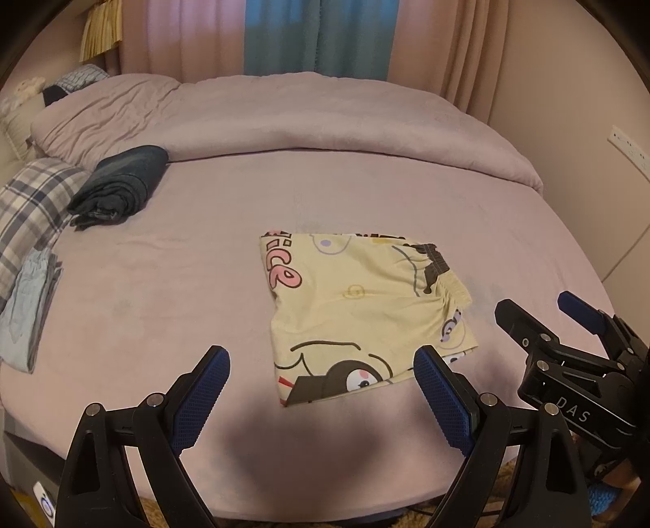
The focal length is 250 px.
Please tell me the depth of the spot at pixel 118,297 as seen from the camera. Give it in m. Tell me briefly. It's about 0.267 meters away.
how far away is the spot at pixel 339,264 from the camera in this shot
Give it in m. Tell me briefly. The depth is 0.304 meters.
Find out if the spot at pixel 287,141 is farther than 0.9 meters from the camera Nope.
